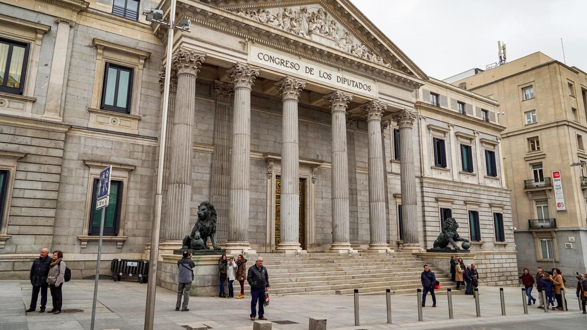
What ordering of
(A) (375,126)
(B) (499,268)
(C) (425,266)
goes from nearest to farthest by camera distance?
(C) (425,266) → (A) (375,126) → (B) (499,268)

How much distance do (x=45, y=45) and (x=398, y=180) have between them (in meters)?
25.0

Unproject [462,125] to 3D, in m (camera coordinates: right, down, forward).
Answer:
(15.50, -3.61, 37.97)

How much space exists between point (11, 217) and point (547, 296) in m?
22.8

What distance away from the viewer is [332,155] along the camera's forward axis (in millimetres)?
24812

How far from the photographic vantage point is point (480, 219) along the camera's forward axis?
121ft

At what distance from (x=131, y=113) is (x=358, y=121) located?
653 inches

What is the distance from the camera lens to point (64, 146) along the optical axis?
19625 millimetres

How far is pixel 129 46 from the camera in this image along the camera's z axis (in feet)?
72.0

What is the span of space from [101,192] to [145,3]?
57.4ft

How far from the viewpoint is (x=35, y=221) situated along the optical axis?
18.2 meters

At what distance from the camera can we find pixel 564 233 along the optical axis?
1613 inches

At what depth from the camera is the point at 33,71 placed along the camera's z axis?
63.4 feet

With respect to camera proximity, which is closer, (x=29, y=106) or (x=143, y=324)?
(x=143, y=324)

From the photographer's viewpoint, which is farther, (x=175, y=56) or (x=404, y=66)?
(x=404, y=66)

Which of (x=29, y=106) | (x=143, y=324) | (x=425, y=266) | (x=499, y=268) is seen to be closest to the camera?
(x=143, y=324)

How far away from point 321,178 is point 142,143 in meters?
12.3

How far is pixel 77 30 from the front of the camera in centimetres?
2080

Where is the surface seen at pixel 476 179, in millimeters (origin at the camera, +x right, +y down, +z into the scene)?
(16854, 1363, 37969)

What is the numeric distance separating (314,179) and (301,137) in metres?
3.07

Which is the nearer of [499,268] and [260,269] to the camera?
[260,269]

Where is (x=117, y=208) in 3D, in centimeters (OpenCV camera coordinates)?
(-887, 221, 2078)

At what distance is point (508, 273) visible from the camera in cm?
3597
